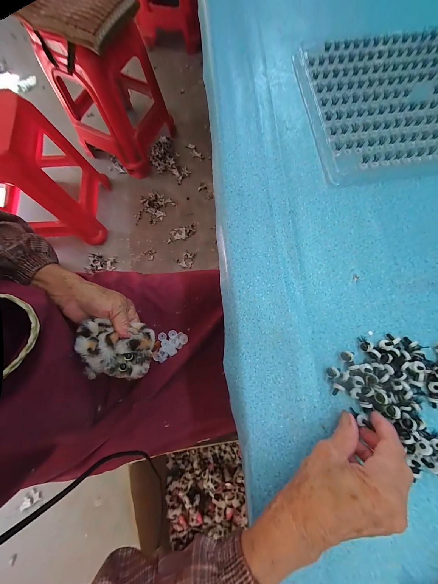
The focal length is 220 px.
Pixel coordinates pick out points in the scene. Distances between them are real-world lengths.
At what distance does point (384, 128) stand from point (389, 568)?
55.9 centimetres

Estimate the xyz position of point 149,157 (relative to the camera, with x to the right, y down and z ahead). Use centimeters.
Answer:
(-37.2, -72.2, 117.9)

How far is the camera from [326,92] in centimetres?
35.0

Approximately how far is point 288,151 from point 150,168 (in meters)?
1.09

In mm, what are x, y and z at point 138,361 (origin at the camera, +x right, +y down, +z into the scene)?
(-118, 103, 323)

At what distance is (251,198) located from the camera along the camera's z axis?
319mm

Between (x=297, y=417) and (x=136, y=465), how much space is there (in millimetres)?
699

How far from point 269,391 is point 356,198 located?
0.977ft

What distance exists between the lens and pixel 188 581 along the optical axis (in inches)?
6.98

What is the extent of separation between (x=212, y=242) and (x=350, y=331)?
88.8 centimetres

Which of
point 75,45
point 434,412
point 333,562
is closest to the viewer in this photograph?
point 333,562

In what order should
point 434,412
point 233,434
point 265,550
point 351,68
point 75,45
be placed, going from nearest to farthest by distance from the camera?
point 265,550 → point 434,412 → point 351,68 → point 233,434 → point 75,45

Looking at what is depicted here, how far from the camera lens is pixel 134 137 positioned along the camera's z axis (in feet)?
3.56

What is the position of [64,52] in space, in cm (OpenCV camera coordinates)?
(-56.0, -86.8, 79.5)

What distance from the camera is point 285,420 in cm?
25.7

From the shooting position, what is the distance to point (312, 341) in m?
0.27

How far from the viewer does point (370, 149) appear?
1.085 feet

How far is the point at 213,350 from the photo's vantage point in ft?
1.33

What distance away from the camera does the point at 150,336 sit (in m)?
0.31

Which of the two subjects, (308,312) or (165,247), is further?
(165,247)

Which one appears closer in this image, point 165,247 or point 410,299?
point 410,299

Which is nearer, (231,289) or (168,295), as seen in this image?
(231,289)

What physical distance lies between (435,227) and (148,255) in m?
1.04
